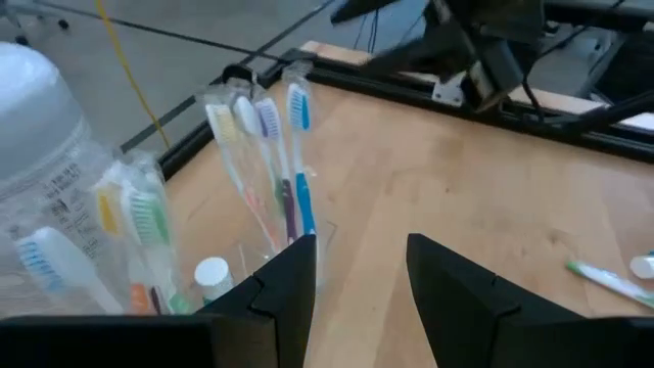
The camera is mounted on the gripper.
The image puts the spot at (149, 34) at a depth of 277.6 cm.
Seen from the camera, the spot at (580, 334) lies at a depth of 4.1 cm.
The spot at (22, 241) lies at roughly 13.1 cm from the camera.
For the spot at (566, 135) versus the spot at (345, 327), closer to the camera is the spot at (345, 327).
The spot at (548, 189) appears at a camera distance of 43.6 cm.
